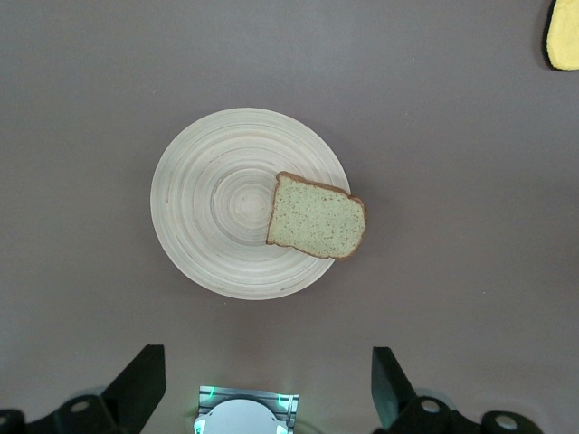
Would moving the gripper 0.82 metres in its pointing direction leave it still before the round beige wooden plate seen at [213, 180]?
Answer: nope
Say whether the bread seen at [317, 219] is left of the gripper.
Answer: nope
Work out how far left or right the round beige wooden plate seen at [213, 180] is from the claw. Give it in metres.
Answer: 0.110 metres to the left
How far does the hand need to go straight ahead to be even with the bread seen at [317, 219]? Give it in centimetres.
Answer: 36.0 centimetres
